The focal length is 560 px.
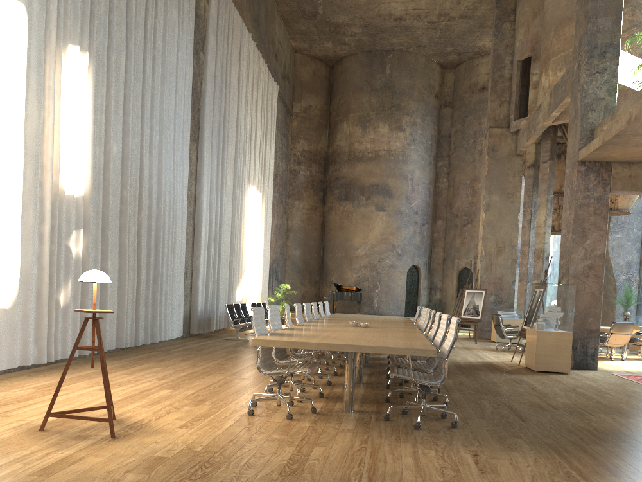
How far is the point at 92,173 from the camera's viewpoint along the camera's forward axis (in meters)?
8.60

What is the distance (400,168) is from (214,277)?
12.7 meters

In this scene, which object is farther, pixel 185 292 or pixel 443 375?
pixel 185 292

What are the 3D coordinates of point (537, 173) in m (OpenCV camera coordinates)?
(6.95, -2.15, 18.60)

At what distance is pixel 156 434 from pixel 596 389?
6.42m

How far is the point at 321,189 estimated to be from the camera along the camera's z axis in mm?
26462

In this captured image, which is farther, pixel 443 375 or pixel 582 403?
pixel 582 403

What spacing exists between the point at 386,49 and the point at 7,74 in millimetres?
20236

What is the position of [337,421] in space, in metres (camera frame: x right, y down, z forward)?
(0.15, 1.67, 5.07)

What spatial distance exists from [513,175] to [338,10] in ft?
30.8

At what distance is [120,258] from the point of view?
31.3 feet

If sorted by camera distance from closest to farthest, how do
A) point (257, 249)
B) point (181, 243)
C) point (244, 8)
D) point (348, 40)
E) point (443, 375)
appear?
point (443, 375), point (181, 243), point (244, 8), point (257, 249), point (348, 40)

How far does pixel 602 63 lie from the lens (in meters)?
10.8

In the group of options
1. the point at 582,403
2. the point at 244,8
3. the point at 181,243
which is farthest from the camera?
the point at 244,8

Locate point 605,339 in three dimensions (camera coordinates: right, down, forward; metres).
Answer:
(6.38, 2.20, 12.45)

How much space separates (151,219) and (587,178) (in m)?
8.10

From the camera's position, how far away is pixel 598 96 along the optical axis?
10.8 metres

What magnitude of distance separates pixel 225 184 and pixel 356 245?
10.3 meters

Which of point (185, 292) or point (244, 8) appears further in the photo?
point (244, 8)

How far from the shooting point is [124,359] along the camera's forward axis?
869 centimetres

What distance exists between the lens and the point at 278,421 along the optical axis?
16.3ft

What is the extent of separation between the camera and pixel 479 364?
1031 centimetres

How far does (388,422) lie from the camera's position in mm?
5138
